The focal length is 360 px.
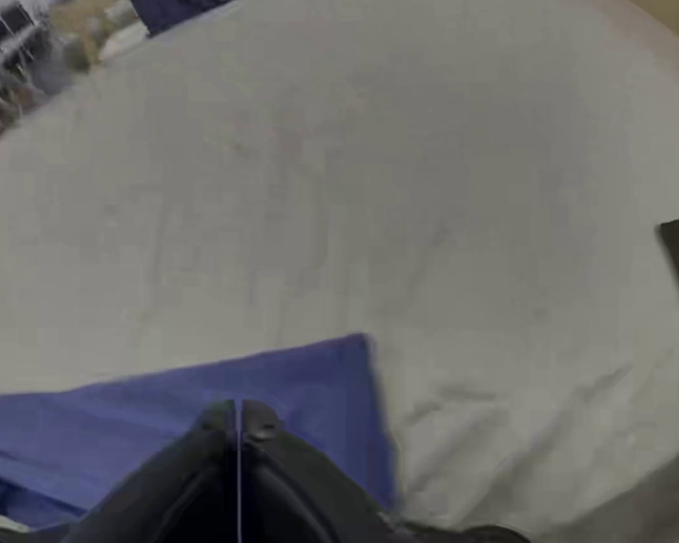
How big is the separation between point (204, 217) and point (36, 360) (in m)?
0.301

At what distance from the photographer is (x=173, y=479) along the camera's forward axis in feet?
0.214

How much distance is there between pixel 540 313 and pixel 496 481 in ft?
0.420

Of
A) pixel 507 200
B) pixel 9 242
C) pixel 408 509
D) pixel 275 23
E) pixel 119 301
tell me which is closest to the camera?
pixel 408 509

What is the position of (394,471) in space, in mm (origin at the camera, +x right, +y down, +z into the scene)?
(46, 139, 234)

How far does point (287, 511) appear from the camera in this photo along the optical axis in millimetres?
69

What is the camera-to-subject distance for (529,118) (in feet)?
1.202

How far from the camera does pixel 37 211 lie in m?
0.538

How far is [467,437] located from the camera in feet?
0.775

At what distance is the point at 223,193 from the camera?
41.5 centimetres

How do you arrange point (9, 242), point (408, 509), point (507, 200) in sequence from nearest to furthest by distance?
point (408, 509) → point (507, 200) → point (9, 242)

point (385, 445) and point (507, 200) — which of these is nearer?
point (385, 445)

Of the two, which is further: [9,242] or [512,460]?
[9,242]

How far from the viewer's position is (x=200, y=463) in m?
0.074

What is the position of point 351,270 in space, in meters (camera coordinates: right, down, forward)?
(0.011, -0.001, 0.324)

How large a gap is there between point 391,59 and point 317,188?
266 millimetres

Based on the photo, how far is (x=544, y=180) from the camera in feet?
1.059

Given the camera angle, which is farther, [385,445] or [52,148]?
[52,148]

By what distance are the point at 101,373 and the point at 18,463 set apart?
165 millimetres

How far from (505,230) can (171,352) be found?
32.9cm

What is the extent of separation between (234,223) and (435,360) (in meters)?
0.253

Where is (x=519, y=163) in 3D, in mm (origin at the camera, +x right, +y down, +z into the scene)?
(189, -103, 339)

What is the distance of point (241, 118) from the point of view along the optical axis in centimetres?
49.1
